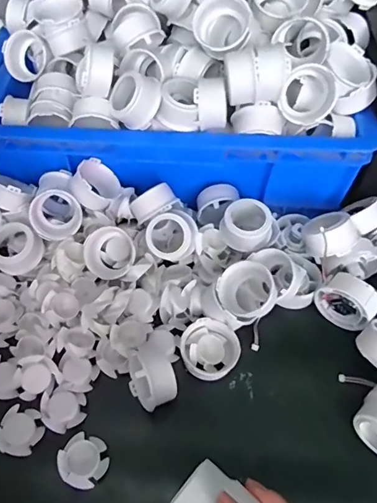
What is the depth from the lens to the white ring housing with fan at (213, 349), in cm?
41.7
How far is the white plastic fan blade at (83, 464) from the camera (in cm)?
36.8
